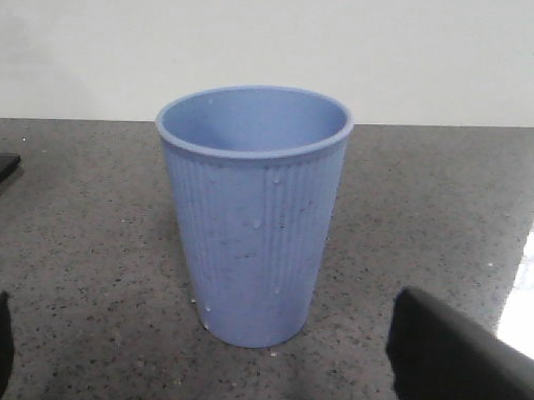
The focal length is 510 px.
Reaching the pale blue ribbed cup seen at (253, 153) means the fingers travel two centimetres to the right, two centimetres up and seven centimetres forward.
